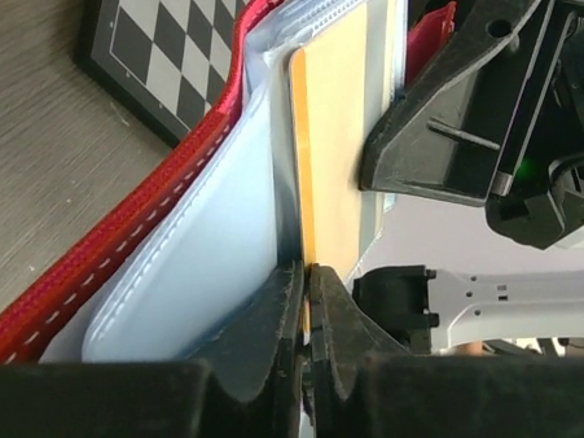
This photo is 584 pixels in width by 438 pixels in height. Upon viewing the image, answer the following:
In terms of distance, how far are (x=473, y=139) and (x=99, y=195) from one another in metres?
0.22

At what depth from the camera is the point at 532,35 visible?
0.20 metres

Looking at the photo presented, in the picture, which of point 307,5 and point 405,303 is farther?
point 405,303

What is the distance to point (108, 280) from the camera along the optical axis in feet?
0.29

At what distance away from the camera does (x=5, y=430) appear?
3.2cm

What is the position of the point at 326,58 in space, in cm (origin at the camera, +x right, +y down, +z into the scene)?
(0.8, -3.5, 12.1)

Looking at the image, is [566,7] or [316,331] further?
[566,7]

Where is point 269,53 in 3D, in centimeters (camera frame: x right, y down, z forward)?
(-0.4, -3.2, 10.7)

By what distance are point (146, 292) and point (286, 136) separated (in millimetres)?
46

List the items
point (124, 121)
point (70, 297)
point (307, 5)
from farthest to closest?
1. point (124, 121)
2. point (307, 5)
3. point (70, 297)

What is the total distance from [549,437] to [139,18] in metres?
0.36

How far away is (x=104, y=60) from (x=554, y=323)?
41.5 centimetres

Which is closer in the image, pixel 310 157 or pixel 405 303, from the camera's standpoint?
pixel 310 157

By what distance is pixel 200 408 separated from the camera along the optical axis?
0.03 m

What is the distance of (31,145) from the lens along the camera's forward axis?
28.4 cm

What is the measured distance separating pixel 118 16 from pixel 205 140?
0.27m

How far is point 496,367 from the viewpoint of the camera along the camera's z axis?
34mm

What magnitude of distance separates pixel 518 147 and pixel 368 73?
0.10 m

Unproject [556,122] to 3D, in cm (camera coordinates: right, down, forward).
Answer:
(14.9, -5.4, 30.6)

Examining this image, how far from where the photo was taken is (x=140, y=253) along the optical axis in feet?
0.29

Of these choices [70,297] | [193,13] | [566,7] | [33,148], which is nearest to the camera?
[70,297]

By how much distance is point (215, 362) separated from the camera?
0.08 m

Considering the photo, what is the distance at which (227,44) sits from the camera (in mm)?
474
